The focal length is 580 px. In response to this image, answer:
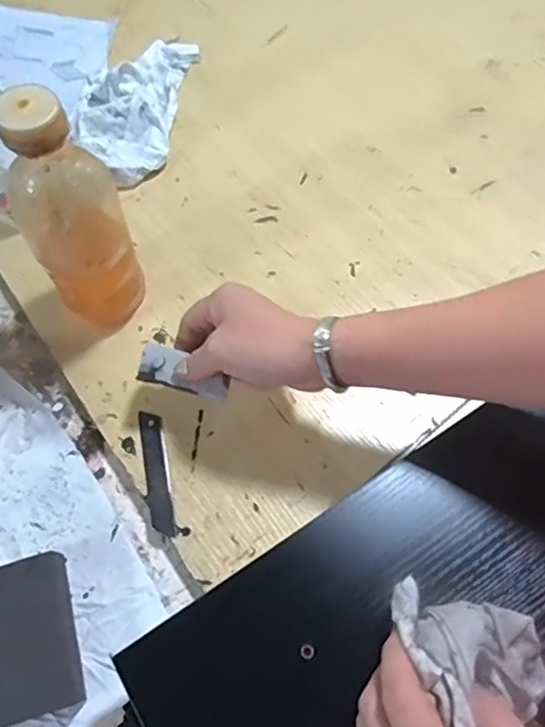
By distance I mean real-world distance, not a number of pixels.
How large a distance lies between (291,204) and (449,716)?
0.435 metres

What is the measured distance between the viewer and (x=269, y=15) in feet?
2.238

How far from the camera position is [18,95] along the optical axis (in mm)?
337

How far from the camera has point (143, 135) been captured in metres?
0.580

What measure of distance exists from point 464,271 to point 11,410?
1.353ft

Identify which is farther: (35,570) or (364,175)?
(364,175)

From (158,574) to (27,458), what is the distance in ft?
0.473

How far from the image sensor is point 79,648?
40.4 centimetres

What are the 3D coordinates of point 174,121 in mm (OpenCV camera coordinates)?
(-101, -249, 601)

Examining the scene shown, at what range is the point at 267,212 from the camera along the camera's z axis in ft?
1.838

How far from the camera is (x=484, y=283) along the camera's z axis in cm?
52.2

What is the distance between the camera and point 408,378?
0.354m

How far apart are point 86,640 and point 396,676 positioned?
0.228 m

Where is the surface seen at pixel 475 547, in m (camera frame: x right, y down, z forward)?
(0.125, 0.113, 0.358)

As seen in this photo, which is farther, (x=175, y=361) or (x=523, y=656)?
(x=175, y=361)

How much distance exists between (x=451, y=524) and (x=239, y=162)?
403 mm

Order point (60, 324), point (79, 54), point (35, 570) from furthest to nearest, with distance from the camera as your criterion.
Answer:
point (79, 54)
point (60, 324)
point (35, 570)

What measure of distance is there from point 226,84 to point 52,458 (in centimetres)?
43.8

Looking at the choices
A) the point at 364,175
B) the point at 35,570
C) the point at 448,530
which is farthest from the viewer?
the point at 364,175

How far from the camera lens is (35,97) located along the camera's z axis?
0.338m

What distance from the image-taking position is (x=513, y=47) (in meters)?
0.649

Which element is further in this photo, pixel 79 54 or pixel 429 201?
pixel 79 54

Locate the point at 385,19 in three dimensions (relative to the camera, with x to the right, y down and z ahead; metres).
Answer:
(0.130, -0.396, 0.672)
